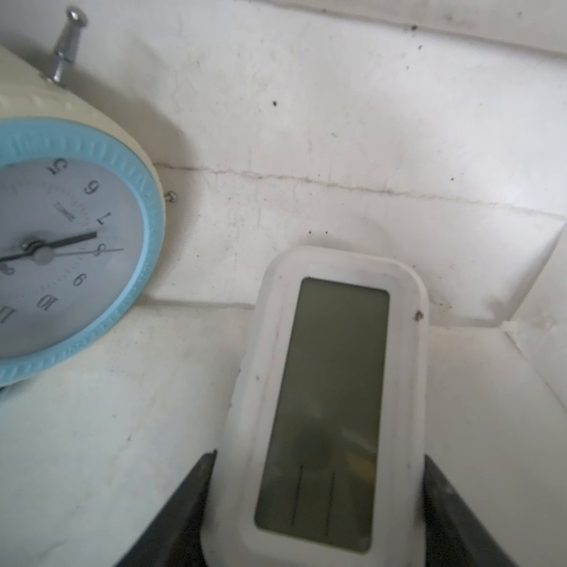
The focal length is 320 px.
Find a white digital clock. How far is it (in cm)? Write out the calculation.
Pixel: (335, 393)
Endpoints: (231, 406), (424, 409)
Size in the image = √((424 - 231)² + (409 - 406)²) = 193 px
Actual size ≈ 5.2 cm
Distance = focal length · actual size / size in the image = 320 · 5.2 / 193 = 8.6 cm
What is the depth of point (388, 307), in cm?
9.7
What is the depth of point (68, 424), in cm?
10.7
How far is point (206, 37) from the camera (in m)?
0.105
